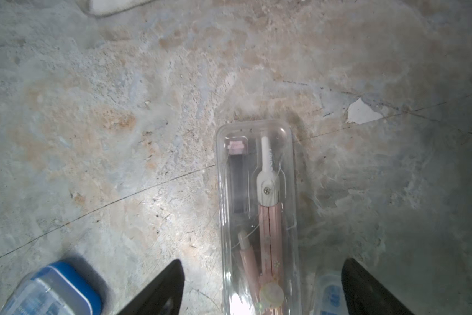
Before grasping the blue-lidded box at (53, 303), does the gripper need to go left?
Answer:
Yep
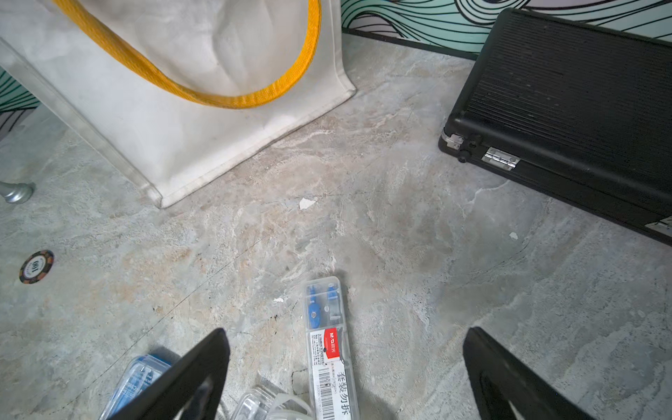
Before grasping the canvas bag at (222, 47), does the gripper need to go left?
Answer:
Yep
